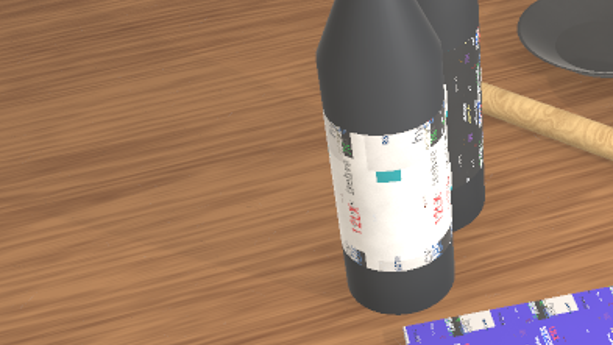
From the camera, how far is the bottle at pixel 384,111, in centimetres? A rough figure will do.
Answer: 61 centimeters
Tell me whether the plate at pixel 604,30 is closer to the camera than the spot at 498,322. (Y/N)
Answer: N
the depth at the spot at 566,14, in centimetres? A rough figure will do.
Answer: 97 centimeters
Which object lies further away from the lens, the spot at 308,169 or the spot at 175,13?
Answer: the spot at 175,13
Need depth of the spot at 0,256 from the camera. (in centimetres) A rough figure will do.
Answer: 81 centimeters
